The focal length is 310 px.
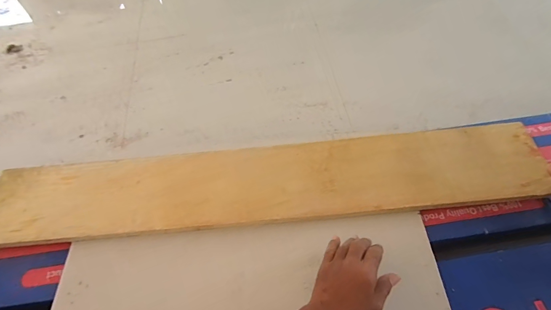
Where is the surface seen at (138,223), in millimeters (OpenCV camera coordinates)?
(-233, 118, 537)

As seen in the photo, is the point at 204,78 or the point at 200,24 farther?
the point at 200,24

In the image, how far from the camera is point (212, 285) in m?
0.47

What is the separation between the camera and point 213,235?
0.51 metres

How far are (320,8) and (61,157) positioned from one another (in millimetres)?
947

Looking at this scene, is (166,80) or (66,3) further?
(66,3)

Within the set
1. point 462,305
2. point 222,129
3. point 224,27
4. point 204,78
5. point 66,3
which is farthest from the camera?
point 66,3

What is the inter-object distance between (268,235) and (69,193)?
37.2cm

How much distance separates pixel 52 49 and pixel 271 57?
73.7cm

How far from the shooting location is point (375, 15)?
41.56 inches

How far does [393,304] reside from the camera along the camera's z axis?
0.44 m

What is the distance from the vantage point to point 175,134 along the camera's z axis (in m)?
0.83

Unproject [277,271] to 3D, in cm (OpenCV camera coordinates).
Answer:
(0.3, 18.3, 48.6)

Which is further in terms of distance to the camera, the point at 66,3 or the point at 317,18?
the point at 66,3

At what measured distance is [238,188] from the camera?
0.55 metres

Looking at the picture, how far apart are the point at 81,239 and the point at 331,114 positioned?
0.62 metres

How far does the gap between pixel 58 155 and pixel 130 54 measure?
395 millimetres

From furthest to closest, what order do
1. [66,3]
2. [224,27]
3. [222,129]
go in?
[66,3], [224,27], [222,129]

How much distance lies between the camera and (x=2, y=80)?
3.266 feet

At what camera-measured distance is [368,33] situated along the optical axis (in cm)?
99.8

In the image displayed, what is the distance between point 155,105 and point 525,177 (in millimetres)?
879

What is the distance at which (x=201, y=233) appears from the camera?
0.52 m

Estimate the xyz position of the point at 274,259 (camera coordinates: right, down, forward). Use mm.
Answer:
(-2, 167, 491)
